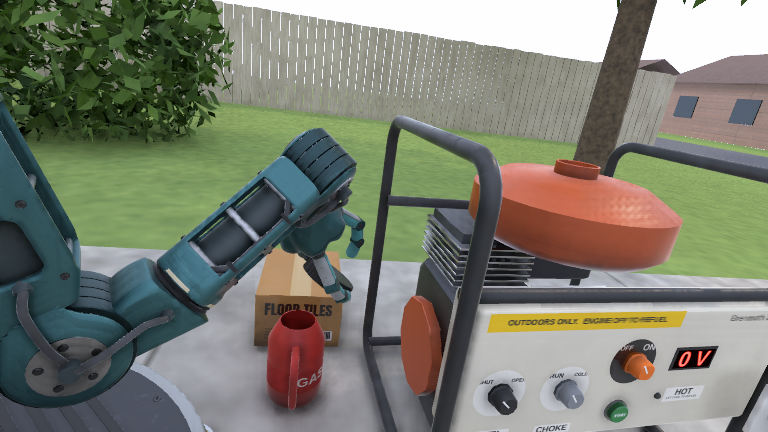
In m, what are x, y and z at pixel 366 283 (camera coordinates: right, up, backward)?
(-0.057, -0.222, -1.299)

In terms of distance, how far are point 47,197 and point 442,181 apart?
273.6 cm

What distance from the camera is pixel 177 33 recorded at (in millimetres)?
2787

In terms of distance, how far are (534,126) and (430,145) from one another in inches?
148.27

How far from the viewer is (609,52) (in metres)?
3.797

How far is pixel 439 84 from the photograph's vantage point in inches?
279.12

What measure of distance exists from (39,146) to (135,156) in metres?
0.554

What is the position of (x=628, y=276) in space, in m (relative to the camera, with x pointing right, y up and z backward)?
(1.015, -0.251, -1.643)

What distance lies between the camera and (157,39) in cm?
273.3

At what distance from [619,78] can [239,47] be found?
547.4 centimetres

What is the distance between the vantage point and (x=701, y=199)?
363.7cm

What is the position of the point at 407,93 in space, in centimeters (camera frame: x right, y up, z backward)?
(41.9, 218.3, -705.5)

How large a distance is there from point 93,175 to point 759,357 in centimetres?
254.1

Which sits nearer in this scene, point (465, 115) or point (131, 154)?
point (131, 154)

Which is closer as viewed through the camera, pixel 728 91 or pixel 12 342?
pixel 12 342

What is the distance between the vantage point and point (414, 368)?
28.99 inches

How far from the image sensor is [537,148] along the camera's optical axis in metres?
6.063

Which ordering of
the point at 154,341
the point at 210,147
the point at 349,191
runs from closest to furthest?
the point at 154,341
the point at 349,191
the point at 210,147

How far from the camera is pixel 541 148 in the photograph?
20.141 feet

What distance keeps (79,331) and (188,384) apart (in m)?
0.584

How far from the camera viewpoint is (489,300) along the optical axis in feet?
1.583

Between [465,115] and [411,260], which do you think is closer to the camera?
[411,260]

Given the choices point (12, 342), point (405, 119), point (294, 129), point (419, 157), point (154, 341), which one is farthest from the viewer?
point (294, 129)
